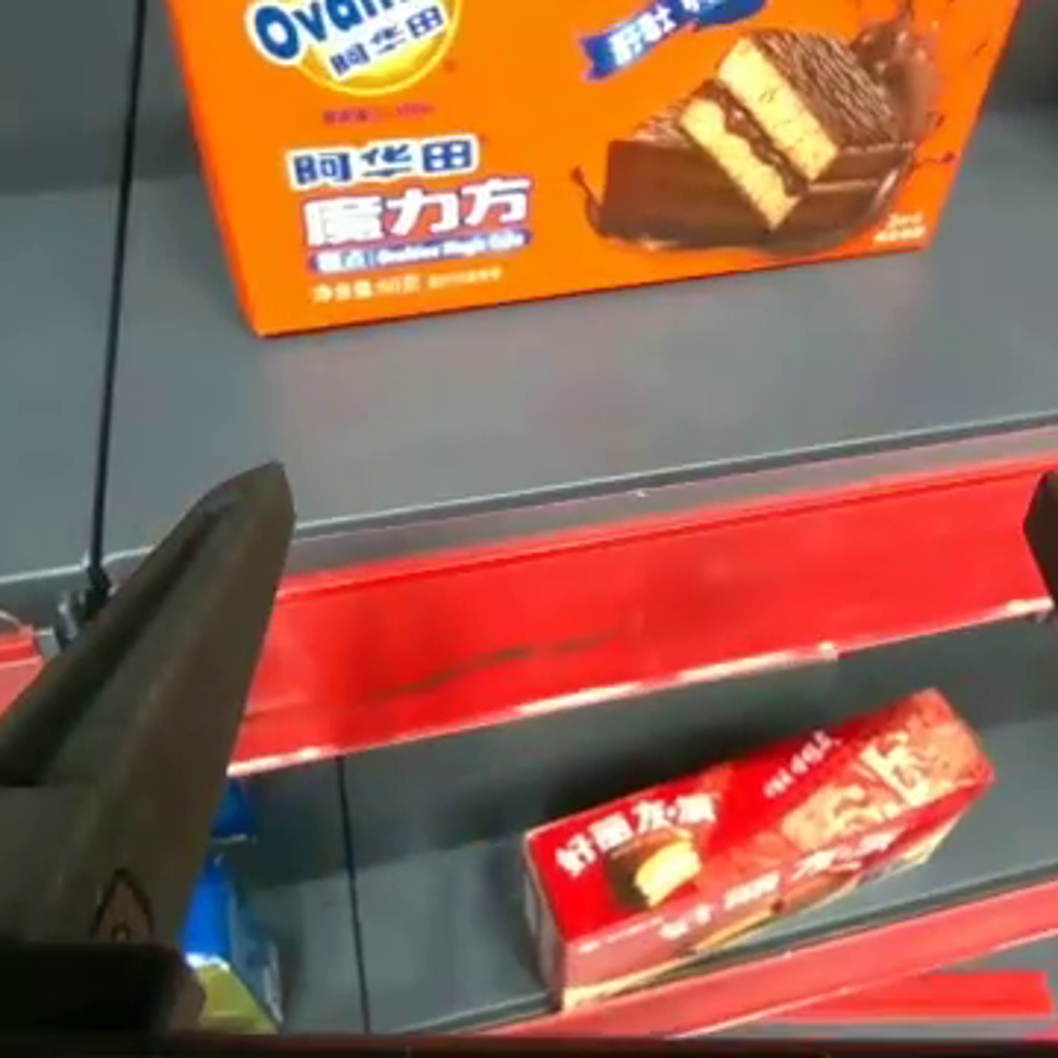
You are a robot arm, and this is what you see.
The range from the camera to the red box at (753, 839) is 47.0cm.
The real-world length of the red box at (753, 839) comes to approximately 23.8cm.
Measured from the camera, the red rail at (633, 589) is 20.8cm away.
